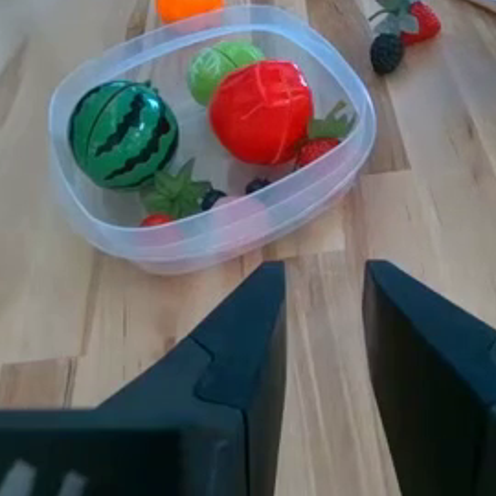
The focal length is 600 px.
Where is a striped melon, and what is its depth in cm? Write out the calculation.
Location: (124, 127)
Edges: (81, 166), (162, 99)
Size in the image = sqrt((162 - 81)**2 + (166 - 99)**2) = 105 px
True size ~ 5.5 cm
Depth = focal length * true size / size in the image = 600 * 5.5 / 105 = 31.4 cm
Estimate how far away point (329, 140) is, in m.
0.313
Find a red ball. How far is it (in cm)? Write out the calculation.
Location: (261, 100)
Edges: (210, 112), (313, 112)
Size in the image = 313 - 210 = 103 px
True size ~ 5.5 cm
Depth = focal length * true size / size in the image = 600 * 5.5 / 103 = 32.0 cm
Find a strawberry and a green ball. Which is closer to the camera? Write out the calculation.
Strawberry: at (408, 22), depth ~ 39.3 cm
Green ball: at (221, 59), depth ~ 35.4 cm
Compare the depths: 35.4 < 39.3
Answer: green ball
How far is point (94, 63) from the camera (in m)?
0.363
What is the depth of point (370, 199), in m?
0.321
